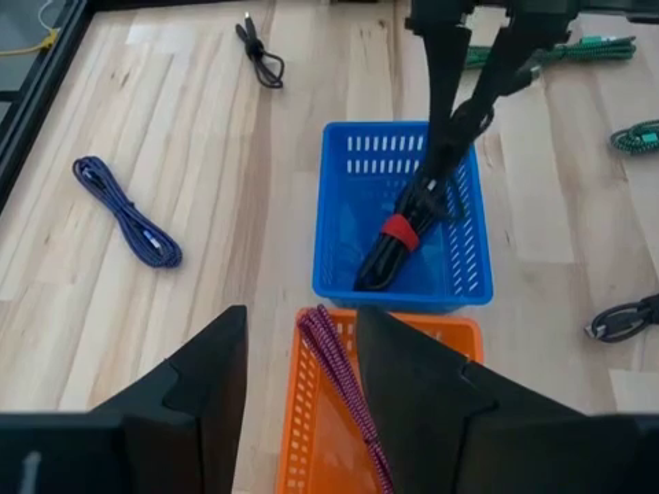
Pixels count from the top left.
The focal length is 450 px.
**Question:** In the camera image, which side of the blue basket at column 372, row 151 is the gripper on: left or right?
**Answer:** left

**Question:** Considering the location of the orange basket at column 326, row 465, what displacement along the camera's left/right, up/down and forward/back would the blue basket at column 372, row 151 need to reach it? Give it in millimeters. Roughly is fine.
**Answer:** left by 51 millimetres, down by 227 millimetres, back by 85 millimetres

